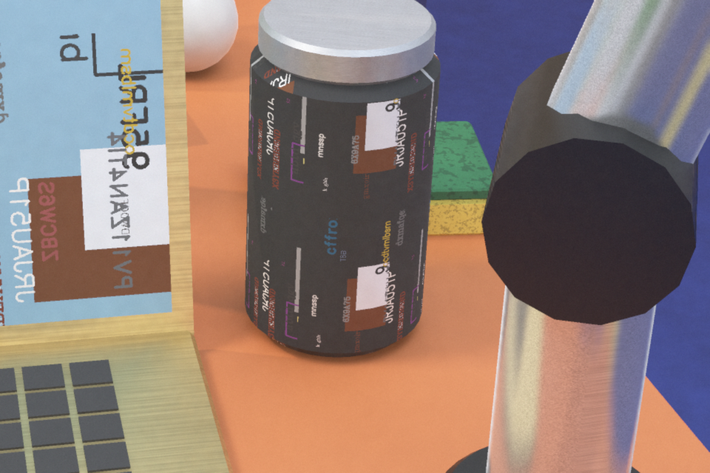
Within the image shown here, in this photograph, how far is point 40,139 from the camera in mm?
732

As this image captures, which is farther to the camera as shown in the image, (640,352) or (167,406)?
(167,406)

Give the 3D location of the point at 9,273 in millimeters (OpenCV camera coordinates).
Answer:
(-141, 15, 744)

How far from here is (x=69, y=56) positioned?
726 mm

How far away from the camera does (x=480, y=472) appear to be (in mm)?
655

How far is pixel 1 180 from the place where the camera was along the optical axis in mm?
733

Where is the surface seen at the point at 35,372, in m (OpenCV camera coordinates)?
(-0.129, 0.055, 0.735)

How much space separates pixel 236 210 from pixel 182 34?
0.17m

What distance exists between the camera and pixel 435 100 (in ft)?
2.43

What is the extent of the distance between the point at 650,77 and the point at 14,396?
30.9 centimetres

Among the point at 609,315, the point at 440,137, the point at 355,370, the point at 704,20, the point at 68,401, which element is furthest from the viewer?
the point at 440,137

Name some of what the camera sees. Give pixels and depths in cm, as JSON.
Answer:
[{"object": "jar", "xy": [339, 172], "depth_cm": 72.8}]

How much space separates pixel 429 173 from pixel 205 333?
122 millimetres

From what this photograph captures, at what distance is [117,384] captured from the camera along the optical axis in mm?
732

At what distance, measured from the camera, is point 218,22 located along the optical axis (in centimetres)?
99.2

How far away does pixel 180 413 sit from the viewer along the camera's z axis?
717mm

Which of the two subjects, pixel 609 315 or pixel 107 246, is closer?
pixel 609 315

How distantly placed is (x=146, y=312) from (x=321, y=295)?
7.4 cm
